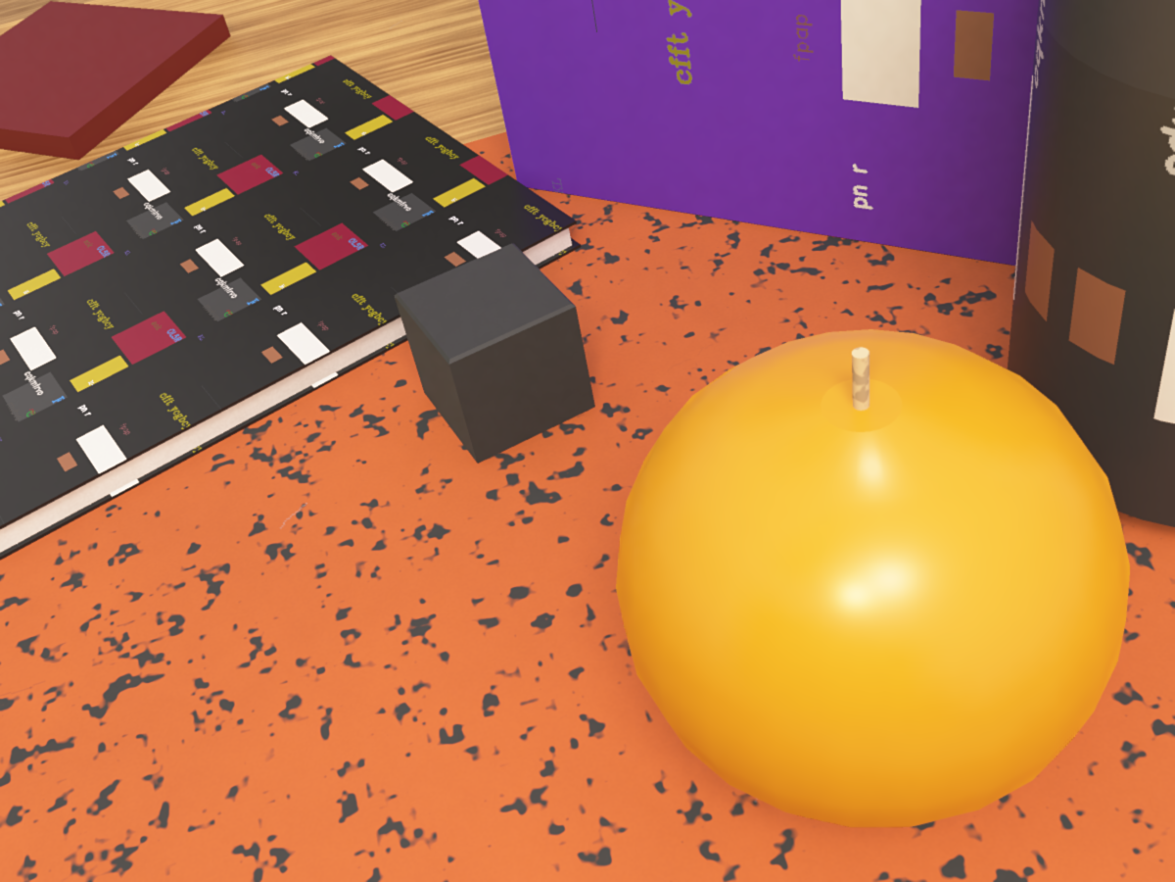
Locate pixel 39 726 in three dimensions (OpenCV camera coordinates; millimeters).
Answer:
(-115, 60, 280)

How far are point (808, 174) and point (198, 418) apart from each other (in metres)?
0.170

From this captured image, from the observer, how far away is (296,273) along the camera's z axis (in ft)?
1.226

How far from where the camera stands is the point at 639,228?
1.248 feet

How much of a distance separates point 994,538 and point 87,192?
33.6 cm

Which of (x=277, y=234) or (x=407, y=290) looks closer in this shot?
(x=407, y=290)

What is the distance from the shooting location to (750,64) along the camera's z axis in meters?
0.338

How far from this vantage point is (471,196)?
389 millimetres

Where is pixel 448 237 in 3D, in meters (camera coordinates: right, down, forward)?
(-0.039, -0.057, 0.375)

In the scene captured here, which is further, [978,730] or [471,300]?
[471,300]

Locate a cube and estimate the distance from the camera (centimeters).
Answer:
(496, 351), 30.1 centimeters

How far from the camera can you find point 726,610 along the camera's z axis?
0.195 m

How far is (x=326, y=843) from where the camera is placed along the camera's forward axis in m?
0.249

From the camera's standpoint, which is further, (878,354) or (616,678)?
(616,678)

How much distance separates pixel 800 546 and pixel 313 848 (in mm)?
117

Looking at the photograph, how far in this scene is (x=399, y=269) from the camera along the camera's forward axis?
36.7 centimetres

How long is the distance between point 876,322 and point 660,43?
0.092 m

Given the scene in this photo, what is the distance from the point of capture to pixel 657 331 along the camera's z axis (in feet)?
1.132
